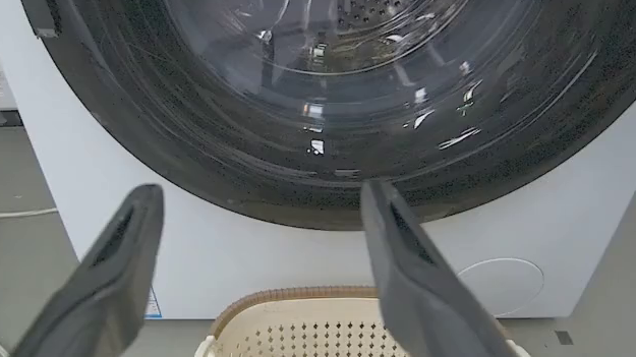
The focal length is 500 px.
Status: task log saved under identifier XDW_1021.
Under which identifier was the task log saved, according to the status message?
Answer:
The task log was saved under the identifier XDW_1021.
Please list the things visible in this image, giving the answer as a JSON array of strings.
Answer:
["washing machine", "round washing machine door", "perforated basket", "gripper fingers", "floor"]
In this image, which is closer: the cream basket located at 280,334 or the washing machine door located at 106,80?
Answer:
The washing machine door
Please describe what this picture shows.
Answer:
The picture shows a gripper with two grey fingers in front of a white front-loading washing machine, with a cream perforated basket below it.
Report the depth value at the surface at 415,167. In cm, please.
Answer:
About 44.9 cm
